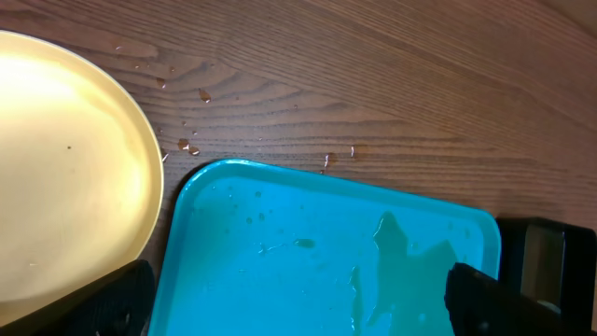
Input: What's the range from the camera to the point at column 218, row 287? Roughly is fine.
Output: ~10 inches.
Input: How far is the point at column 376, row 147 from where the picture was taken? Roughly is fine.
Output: ~13 inches.
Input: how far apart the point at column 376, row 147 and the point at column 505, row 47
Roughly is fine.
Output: ~11 inches.
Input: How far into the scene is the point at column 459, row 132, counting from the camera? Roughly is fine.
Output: ~16 inches.
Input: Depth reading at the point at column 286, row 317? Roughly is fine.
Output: ~11 inches.
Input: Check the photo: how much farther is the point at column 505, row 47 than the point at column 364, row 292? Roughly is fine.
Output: ~5 inches.
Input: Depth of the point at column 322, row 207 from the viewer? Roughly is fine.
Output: ~12 inches.
